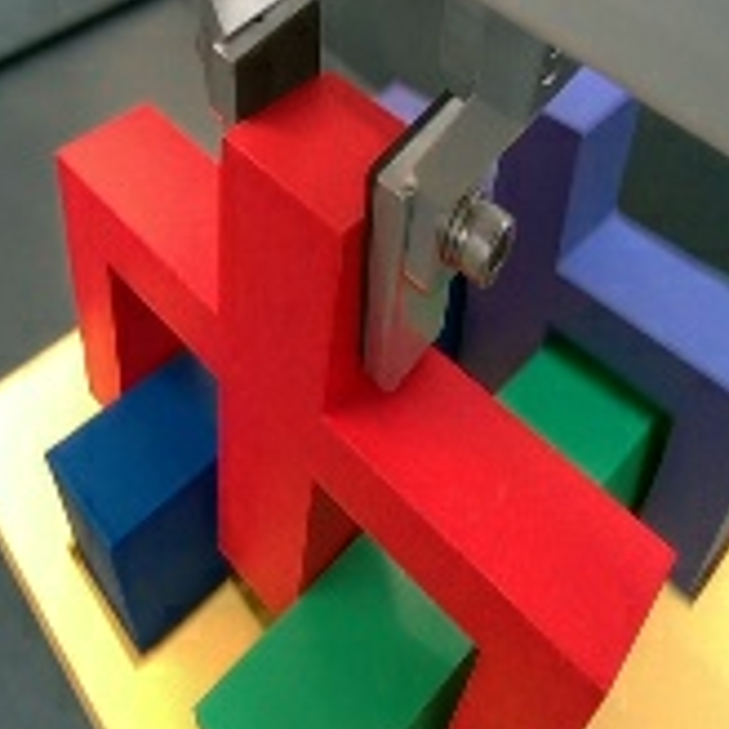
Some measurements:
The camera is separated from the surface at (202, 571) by 19 cm.
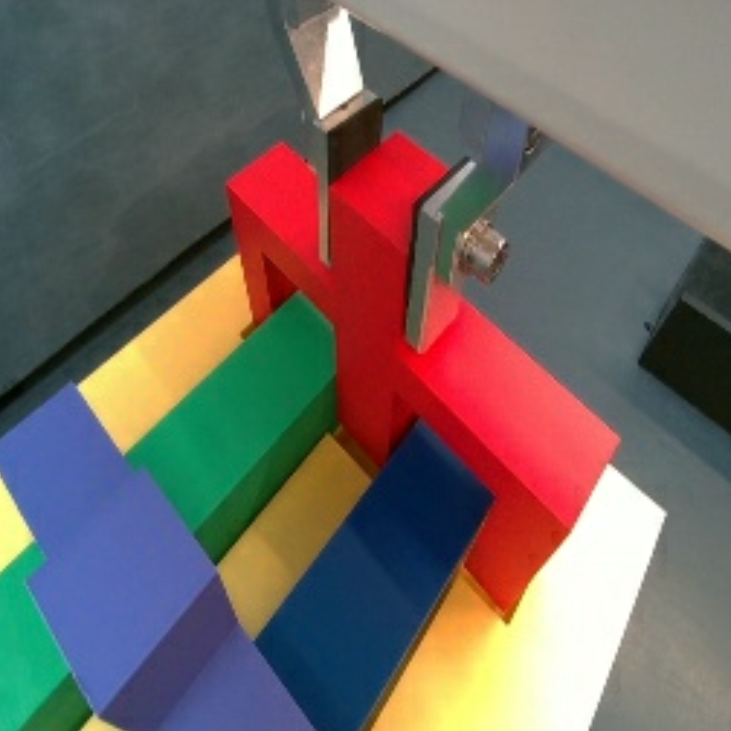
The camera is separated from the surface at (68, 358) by 29 cm.
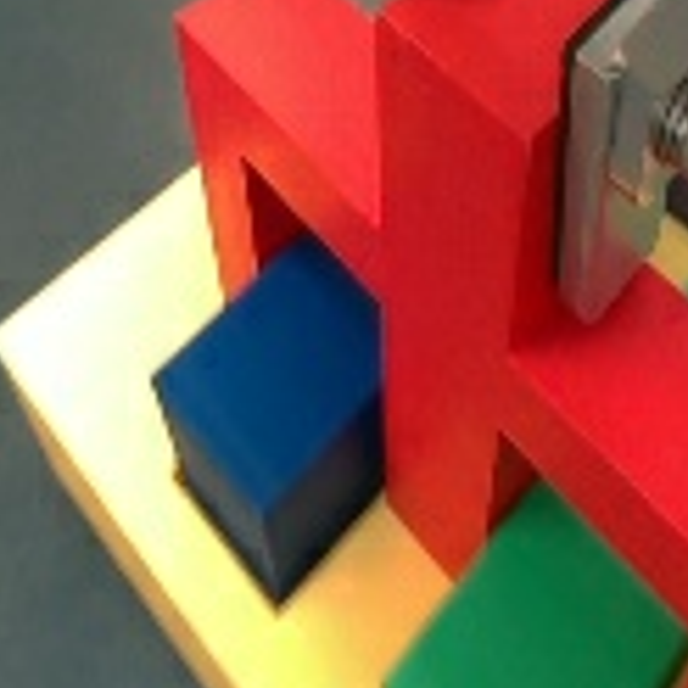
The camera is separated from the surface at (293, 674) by 19 cm.
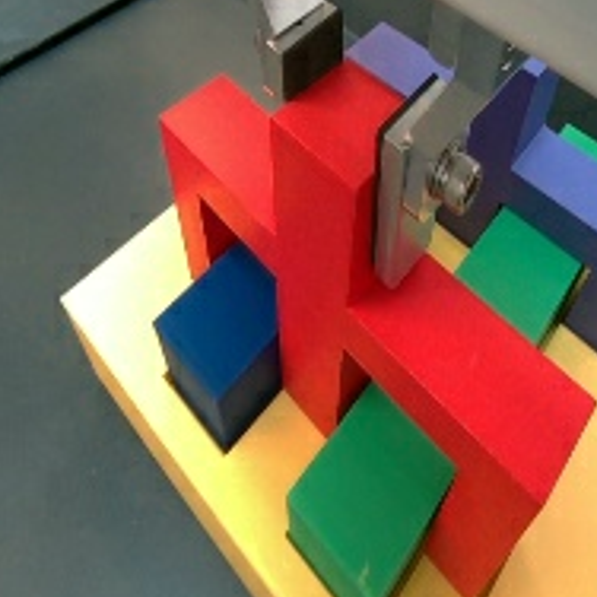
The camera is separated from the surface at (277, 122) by 12 cm.
